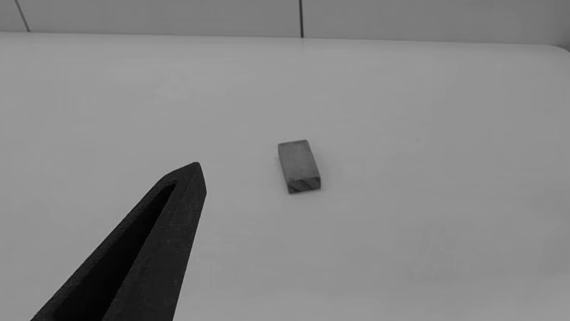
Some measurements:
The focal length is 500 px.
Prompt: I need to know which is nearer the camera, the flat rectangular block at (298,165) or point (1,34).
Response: flat rectangular block at (298,165)

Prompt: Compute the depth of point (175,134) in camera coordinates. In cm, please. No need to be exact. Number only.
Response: 51

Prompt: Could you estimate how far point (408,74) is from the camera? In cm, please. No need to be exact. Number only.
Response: 59

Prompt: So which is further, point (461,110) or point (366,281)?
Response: point (461,110)

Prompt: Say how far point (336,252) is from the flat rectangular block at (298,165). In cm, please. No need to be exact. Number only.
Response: 10

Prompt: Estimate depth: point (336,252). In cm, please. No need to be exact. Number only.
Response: 36

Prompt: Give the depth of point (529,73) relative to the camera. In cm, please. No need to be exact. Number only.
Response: 58

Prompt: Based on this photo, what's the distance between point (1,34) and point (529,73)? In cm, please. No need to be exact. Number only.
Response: 71

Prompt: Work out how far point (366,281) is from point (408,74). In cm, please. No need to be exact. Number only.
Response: 33

